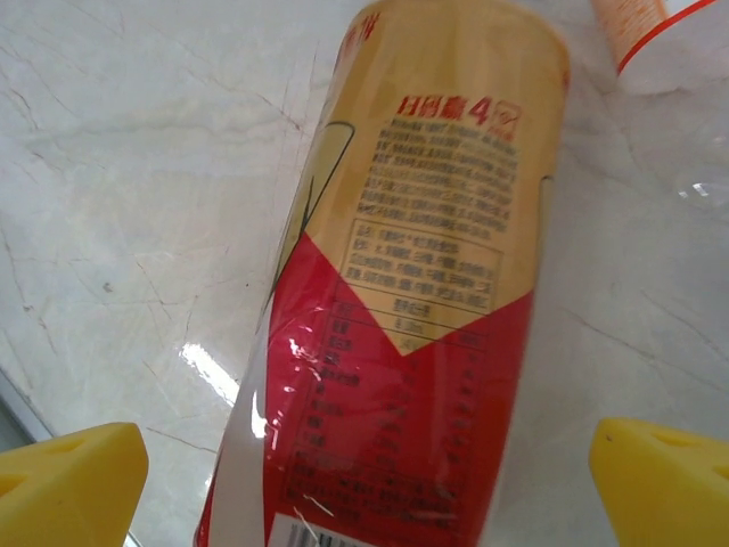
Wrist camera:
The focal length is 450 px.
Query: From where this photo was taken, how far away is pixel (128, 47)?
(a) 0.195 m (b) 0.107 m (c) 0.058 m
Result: (a)
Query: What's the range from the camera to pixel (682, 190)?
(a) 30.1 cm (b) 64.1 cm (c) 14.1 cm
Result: (c)
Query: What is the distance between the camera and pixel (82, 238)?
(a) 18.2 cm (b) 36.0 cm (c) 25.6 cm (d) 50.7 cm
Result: (a)
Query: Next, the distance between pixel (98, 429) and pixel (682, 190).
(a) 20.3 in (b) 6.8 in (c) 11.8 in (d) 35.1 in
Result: (b)
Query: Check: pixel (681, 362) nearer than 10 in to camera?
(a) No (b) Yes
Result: (b)
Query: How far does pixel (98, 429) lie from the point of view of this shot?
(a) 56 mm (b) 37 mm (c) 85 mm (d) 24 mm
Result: (c)
